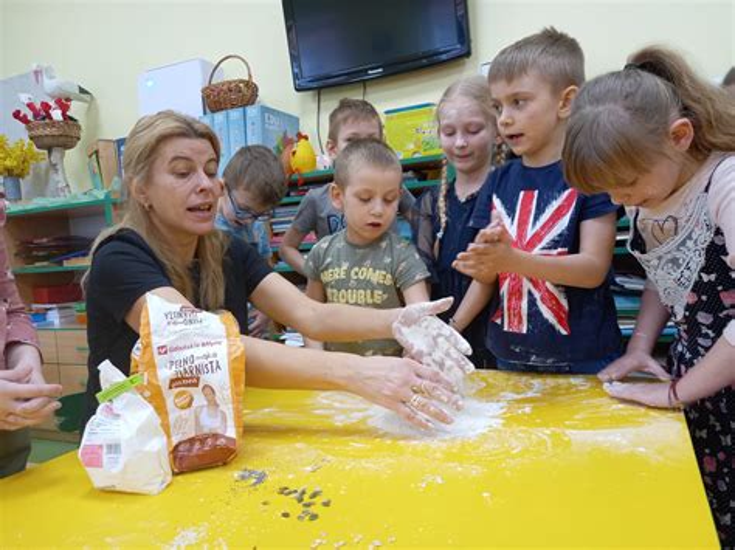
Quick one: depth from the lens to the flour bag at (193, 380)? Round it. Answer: Depth: 3ft.
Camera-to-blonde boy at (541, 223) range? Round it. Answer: It's roughly 4ft from the lens.
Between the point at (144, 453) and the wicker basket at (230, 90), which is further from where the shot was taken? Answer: the wicker basket at (230, 90)
